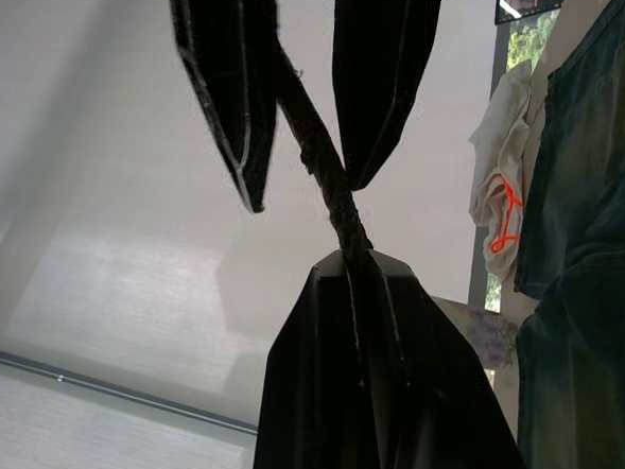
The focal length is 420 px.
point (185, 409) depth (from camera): 87.2 centimeters
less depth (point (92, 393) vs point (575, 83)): point (575, 83)
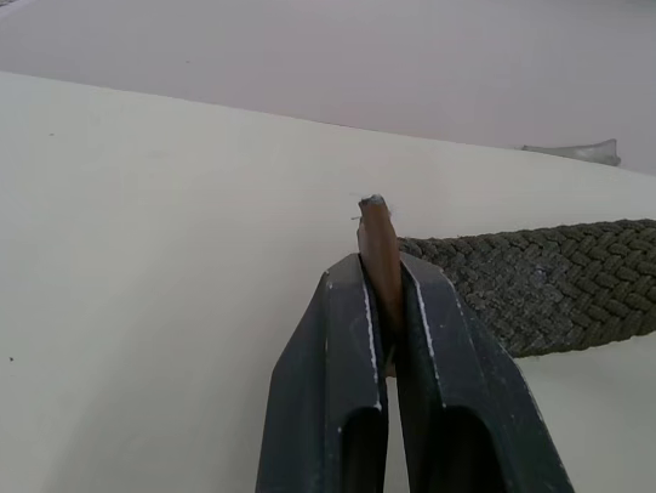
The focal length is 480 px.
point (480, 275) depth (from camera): 11.8 centimeters
